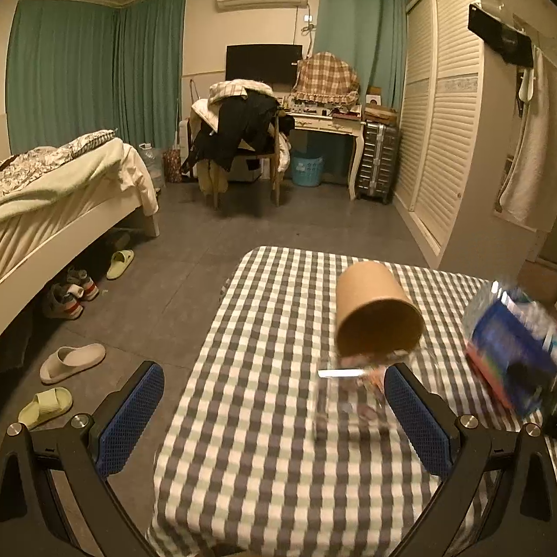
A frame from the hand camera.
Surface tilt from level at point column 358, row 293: 41°
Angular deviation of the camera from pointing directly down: 55°
